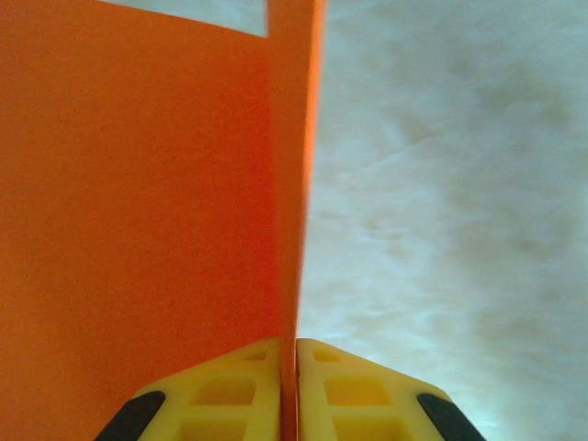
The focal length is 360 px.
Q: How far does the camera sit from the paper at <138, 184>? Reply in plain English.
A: Looking through the camera, the paper at <138, 184> is about 22.7 cm away.
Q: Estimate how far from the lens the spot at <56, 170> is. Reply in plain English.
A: The depth of the spot at <56, 170> is 22.0 cm.
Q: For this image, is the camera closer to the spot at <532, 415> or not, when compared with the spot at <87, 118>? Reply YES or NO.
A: NO.
